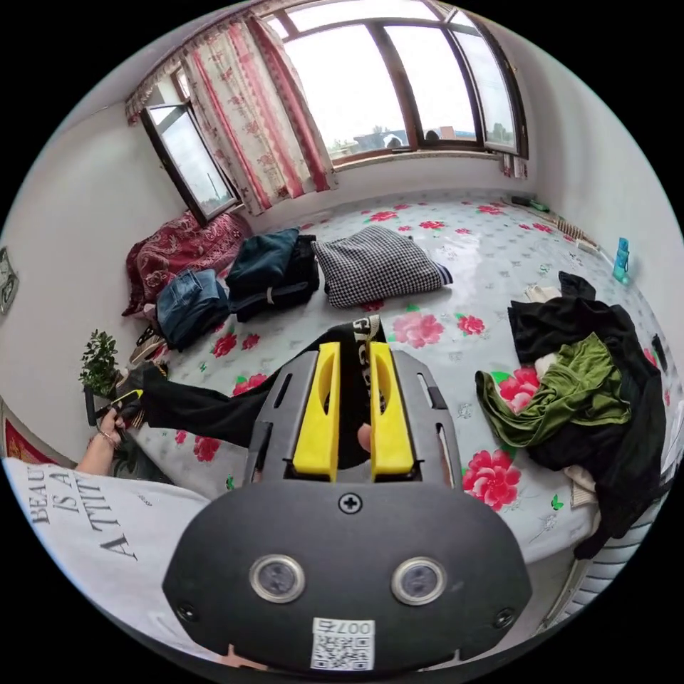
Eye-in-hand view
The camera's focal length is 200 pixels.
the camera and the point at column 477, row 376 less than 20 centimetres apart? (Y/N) N
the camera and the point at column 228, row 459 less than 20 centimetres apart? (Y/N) N
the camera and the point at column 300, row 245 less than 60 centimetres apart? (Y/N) N
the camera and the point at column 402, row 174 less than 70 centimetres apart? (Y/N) N
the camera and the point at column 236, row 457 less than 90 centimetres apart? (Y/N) Y
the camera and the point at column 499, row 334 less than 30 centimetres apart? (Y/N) N
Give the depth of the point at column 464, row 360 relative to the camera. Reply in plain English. The distance between the lens and the point at column 464, row 360 is 45.2 centimetres.
